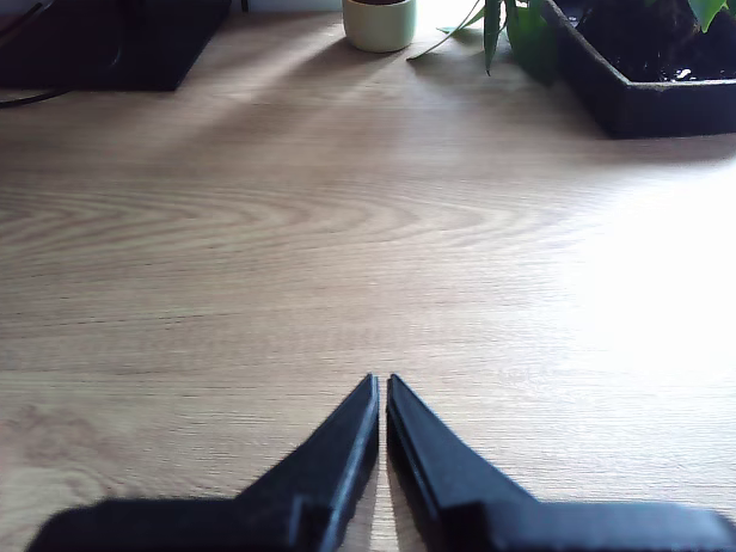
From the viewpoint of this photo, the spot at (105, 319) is 27 cm away.
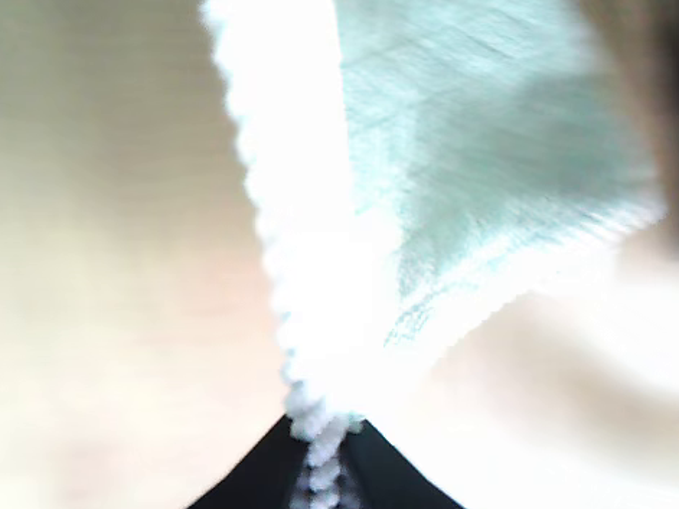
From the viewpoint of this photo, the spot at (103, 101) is 22 cm away.
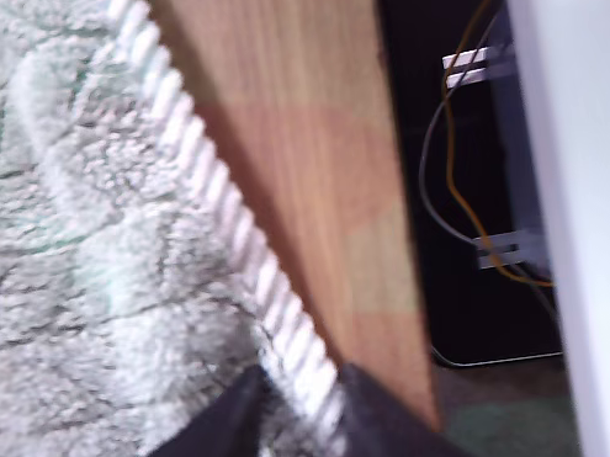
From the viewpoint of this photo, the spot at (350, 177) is 13 cm away.
